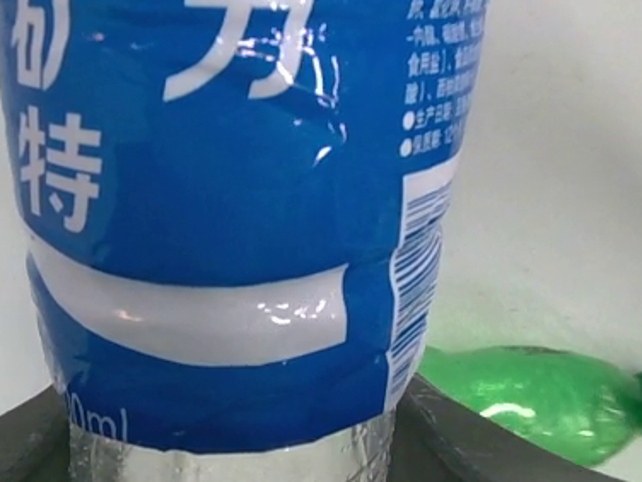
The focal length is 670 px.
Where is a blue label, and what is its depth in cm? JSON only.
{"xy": [238, 43], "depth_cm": 6.6}
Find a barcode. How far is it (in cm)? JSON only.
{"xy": [415, 260], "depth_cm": 8.6}
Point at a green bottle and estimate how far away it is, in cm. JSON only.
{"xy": [576, 405], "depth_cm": 29.8}
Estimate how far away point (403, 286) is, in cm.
8.5
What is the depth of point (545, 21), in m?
0.385
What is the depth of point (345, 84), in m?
0.070
